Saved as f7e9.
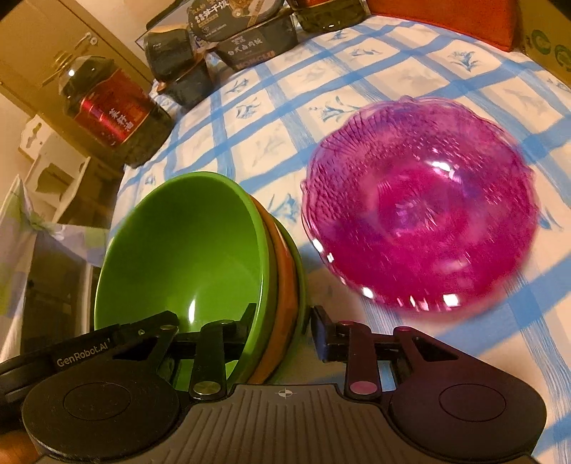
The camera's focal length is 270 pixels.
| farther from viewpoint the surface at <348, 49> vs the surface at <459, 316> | surface at <348, 49> |
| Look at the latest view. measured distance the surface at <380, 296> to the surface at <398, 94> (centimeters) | 25.9 |
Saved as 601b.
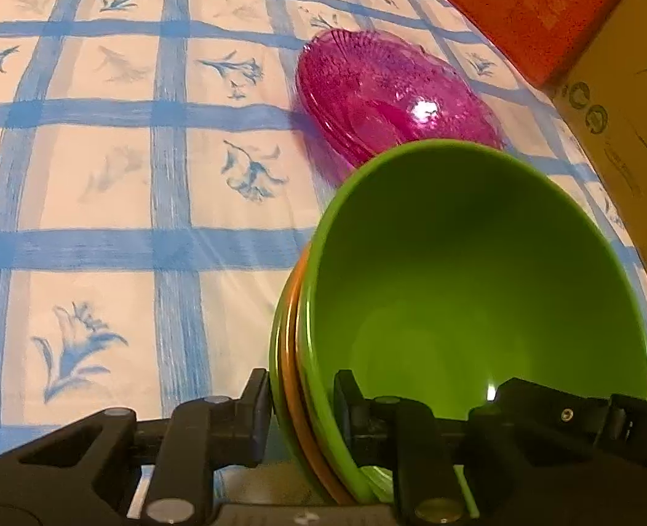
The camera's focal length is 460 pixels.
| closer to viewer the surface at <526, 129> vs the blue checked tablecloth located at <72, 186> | blue checked tablecloth located at <72, 186> |
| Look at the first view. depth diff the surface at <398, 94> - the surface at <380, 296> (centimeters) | 11.4 |
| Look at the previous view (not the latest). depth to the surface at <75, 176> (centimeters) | 116.5 |
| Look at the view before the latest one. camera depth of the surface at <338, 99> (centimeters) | 30.9 |
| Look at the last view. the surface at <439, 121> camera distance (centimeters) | 39.4 |
